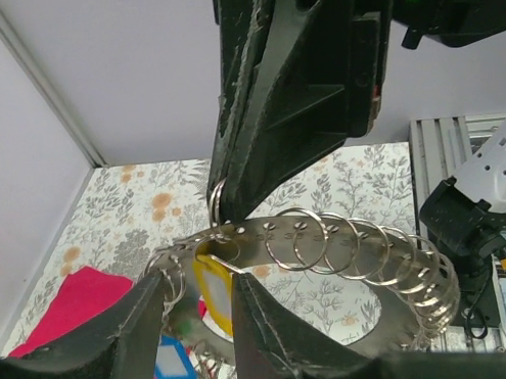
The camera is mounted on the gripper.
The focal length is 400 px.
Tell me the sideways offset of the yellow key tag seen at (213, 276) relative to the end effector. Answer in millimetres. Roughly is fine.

Roughly 7 mm to the right for the yellow key tag seen at (213, 276).

